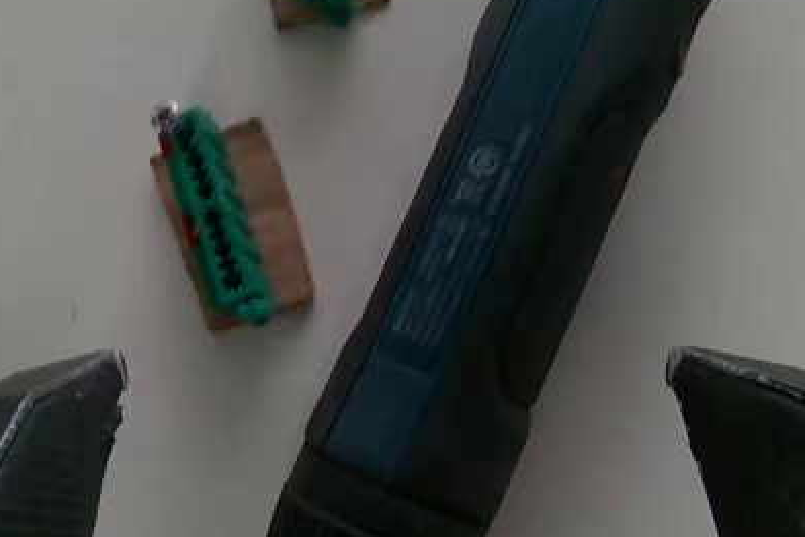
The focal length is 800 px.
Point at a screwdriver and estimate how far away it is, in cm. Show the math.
Pixel: (416, 431)
Edges: (384, 270), (559, 343)
Apparent size = √((559 − 384)² + (343 − 270)²) = 190 px
Physical size ≈ 3.4 cm
Distance from the camera = focal length × physical size ÷ apparent size = 800 × 3.4 ÷ 190 = 14.3 cm
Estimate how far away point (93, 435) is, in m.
0.09
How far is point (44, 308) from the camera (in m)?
0.20
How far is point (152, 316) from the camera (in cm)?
18.8
